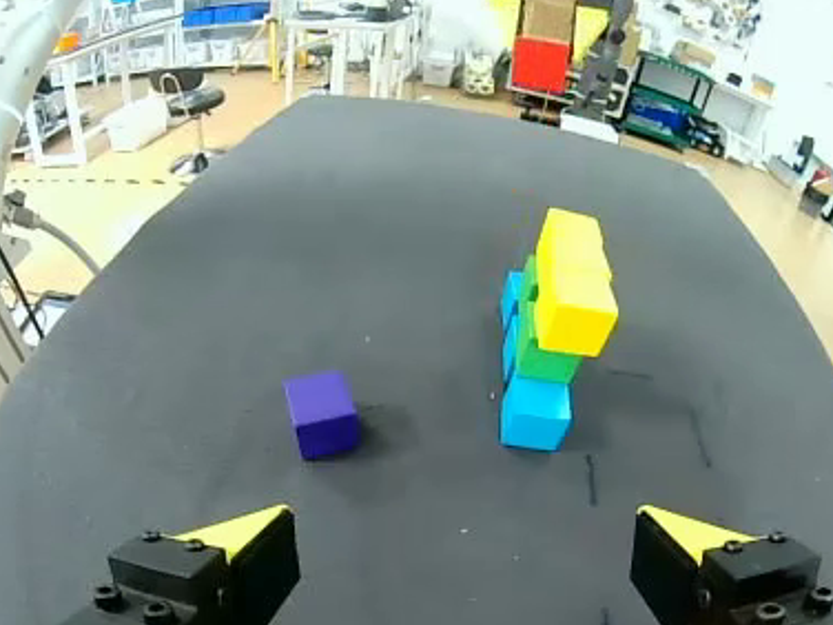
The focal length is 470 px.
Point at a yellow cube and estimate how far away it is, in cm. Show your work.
Location: (579, 311)
Endpoints: (569, 353), (581, 268)
Size in pixels = √((581 − 569)² + (353 − 268)²) = 86 px
Physical size ≈ 4.1 cm
Depth = focal length × physical size ÷ size in pixels = 470 × 4.1 ÷ 86 = 22.4 cm
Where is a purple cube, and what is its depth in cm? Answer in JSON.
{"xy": [322, 408], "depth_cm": 21.0}
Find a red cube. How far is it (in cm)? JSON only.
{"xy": [539, 60], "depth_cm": 22.4}
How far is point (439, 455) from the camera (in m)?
0.239
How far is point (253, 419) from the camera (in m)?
0.230
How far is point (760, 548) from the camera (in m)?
0.067
